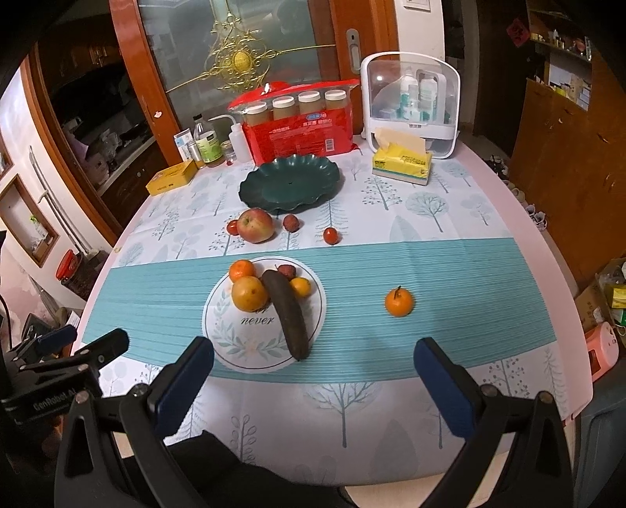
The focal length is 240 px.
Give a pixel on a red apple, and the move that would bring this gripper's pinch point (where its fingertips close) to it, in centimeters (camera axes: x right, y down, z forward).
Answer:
(255,225), offset (-10.6, -11.3, 28.3)

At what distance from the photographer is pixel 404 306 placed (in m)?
0.303

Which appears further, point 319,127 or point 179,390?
point 319,127

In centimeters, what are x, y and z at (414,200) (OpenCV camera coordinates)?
(21.5, -14.6, 46.8)

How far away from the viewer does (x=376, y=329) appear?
0.317m

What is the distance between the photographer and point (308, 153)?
24.15 inches

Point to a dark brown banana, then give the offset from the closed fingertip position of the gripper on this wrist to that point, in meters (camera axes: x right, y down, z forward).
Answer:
[287, 312], offset (-0.035, 0.020, 0.178)

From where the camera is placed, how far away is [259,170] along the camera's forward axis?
1.956 feet

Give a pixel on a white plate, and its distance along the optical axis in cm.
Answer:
(234, 343), 33.3 cm

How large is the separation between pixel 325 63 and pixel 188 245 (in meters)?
0.691

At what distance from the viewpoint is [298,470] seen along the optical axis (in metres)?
0.214

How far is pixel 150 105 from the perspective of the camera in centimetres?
57.1

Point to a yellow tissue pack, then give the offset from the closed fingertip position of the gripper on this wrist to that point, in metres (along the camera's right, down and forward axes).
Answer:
(400, 161), offset (0.197, -0.280, 0.352)

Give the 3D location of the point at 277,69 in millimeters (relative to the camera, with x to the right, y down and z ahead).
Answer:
(-119, -642, 564)

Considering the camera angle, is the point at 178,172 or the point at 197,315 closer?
the point at 197,315

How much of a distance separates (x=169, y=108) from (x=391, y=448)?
1.085 m

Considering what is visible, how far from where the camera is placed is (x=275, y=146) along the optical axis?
57.8 centimetres

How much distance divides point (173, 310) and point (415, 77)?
0.827 meters

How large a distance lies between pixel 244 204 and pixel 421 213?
40.1 centimetres

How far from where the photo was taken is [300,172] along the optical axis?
0.583 metres

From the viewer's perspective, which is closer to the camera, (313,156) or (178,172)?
(313,156)

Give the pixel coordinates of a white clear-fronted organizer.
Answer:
(411, 102)

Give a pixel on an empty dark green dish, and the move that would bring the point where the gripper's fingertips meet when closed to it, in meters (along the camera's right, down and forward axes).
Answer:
(289,184), offset (-0.061, -0.243, 0.428)
